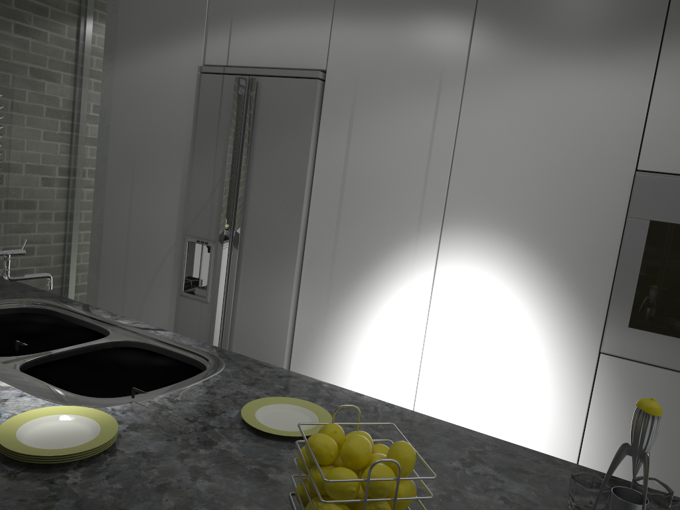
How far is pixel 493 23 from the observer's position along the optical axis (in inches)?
93.5

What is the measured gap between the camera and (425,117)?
8.32 feet

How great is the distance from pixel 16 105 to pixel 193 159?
193cm

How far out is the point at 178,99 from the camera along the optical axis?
10.5ft

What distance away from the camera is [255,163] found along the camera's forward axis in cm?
293

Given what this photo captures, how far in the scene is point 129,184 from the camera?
11.2 feet

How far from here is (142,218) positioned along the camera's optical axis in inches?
133

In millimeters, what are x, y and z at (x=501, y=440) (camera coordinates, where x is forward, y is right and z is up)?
(1443, 396, -455)

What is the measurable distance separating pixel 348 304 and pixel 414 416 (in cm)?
128

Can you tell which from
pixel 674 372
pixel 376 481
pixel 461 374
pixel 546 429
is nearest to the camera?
pixel 376 481

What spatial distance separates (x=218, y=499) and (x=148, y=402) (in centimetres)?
43

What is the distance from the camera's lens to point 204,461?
117 cm

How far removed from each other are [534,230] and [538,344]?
0.46 meters

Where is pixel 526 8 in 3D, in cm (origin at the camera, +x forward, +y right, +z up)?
(231, 73, 96)

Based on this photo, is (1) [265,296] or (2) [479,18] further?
(1) [265,296]

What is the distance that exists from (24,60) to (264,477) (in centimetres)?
410

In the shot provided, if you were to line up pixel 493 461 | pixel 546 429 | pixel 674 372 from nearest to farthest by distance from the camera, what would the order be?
pixel 493 461 < pixel 674 372 < pixel 546 429

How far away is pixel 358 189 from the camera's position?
2.71 metres

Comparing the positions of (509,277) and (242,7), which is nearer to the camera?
(509,277)

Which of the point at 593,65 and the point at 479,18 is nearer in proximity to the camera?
the point at 593,65

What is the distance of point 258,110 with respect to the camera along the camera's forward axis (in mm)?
2901

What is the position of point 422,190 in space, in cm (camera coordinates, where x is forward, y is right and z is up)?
(256, 36, 28)

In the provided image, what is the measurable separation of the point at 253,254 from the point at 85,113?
2405 millimetres
